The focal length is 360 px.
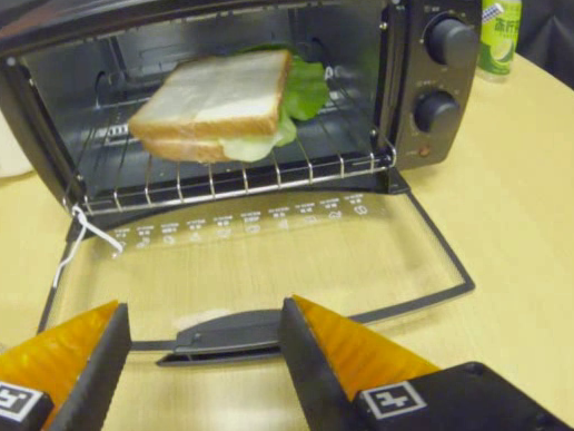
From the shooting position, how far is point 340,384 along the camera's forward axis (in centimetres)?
9.3

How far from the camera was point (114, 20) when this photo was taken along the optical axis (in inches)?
5.61

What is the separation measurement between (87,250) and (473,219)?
1.011 feet

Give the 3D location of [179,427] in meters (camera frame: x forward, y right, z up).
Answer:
(0.164, -0.050, -0.138)

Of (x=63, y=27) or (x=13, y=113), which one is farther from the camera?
(x=13, y=113)

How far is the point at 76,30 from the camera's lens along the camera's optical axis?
14.0 cm

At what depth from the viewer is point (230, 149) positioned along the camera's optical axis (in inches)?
8.62

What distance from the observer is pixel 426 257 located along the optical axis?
254 mm

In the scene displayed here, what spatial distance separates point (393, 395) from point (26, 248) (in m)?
0.299

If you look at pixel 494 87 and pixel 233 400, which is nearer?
pixel 233 400

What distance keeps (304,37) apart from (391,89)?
0.588 feet

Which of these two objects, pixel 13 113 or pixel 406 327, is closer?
pixel 13 113

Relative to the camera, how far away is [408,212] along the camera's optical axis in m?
0.284

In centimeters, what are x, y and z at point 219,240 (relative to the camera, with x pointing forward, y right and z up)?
(26.3, -4.8, -2.1)

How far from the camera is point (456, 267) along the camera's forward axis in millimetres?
236

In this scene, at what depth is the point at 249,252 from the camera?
257 millimetres

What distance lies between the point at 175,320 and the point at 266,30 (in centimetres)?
35.7
